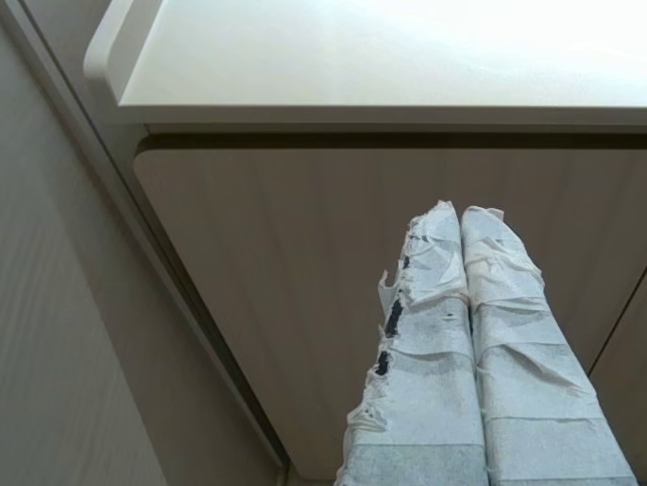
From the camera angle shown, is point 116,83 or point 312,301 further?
point 312,301

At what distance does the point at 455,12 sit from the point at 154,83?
0.22 m

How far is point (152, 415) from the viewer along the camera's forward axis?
63.0 centimetres

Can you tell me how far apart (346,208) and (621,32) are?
242 millimetres

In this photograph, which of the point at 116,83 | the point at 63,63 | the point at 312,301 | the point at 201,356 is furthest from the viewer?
the point at 201,356

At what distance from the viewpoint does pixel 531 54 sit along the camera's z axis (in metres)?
0.42

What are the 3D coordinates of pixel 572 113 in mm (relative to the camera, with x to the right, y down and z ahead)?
(164, -85, 387)

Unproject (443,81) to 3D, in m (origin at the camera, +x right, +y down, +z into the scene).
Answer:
(0.081, -0.108, 0.408)

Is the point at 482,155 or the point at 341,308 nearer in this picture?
the point at 482,155

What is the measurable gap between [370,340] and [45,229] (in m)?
0.34

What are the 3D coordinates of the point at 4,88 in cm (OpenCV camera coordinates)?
(-19.9, -9.7, 42.1)

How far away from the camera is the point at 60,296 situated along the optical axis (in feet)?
1.57

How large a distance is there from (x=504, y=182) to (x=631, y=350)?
32.5 cm

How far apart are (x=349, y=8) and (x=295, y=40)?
0.05 metres

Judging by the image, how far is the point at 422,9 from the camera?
45.8 cm

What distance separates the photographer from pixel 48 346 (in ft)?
1.52

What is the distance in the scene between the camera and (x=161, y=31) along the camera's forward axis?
0.47 metres

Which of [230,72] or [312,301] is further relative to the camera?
[312,301]

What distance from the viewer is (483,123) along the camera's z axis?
40.2 cm

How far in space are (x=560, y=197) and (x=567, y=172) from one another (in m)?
0.03

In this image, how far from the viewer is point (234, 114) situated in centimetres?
42.1

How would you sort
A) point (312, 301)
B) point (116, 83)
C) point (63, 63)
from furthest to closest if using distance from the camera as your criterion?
1. point (312, 301)
2. point (63, 63)
3. point (116, 83)

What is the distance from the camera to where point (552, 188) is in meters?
0.44
